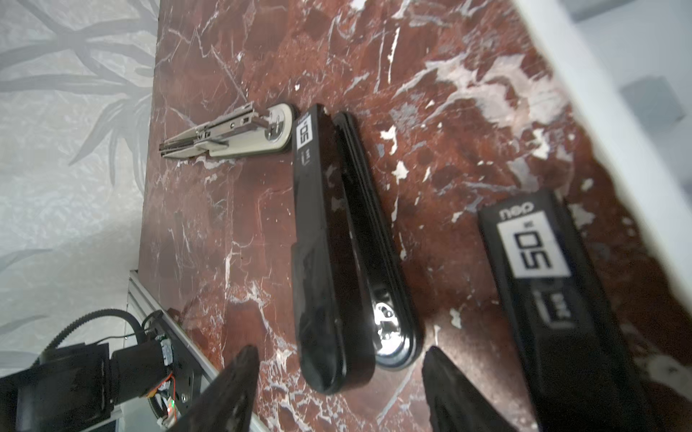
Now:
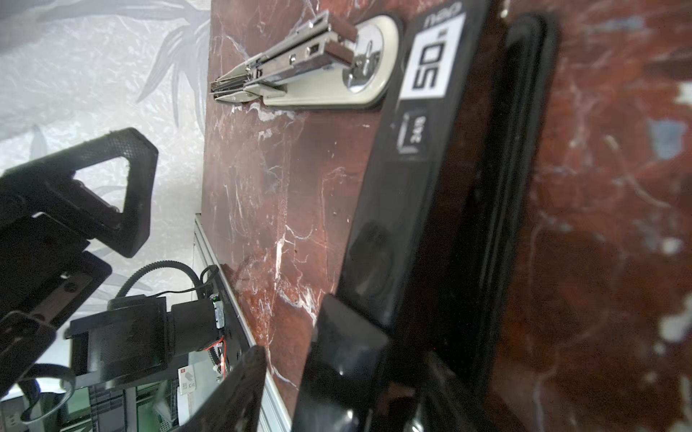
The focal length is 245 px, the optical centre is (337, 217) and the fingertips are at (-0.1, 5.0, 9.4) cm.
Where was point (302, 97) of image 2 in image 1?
[240, 148]
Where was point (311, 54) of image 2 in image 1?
[244, 123]
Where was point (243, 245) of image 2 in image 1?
[192, 275]
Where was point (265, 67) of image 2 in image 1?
[212, 130]
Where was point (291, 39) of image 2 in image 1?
[231, 114]
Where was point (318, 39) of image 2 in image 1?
[247, 115]
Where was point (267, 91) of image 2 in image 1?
[213, 146]
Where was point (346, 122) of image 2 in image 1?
[270, 160]
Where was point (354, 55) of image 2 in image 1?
[269, 123]
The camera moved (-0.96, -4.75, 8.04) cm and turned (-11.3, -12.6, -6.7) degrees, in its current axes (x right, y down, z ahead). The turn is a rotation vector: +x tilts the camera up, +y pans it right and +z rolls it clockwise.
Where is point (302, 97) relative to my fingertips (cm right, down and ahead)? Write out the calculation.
Same point in image 1: (240, 148)
Lens distortion: small
Corrected for the turn = (240, 148) rotated by (11.3, 12.6, 6.7) degrees = (305, 90)
Disparity in y = 90 - 97 = -7 px, too small to triangulate
Estimated depth ≈ 16.9 cm
Right of the camera ≈ -2.4 cm
Down from the camera ≈ -7.8 cm
From the fingertips = (right, down, depth) - fingertips = (-2.4, -7.8, 16.9) - (-0.1, 5.0, 9.4) = (-2.3, -12.8, 7.5) cm
Would the fingertips close on that exact spot? no
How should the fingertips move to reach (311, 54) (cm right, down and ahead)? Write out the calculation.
Same point in image 1: (244, 123)
Lens distortion: small
Corrected for the turn = (244, 123) rotated by (11.3, 12.6, 6.7) degrees = (310, 61)
Disparity in y = 61 - 54 = 7 px, too small to triangulate
Estimated depth ≈ 12.1 cm
Right of the camera ≈ -1.2 cm
Down from the camera ≈ -7.6 cm
From the fingertips = (right, down, depth) - fingertips = (-1.2, -7.6, 12.1) - (-0.1, 5.0, 9.4) = (-1.1, -12.6, 2.7) cm
Would the fingertips close on that exact spot? no
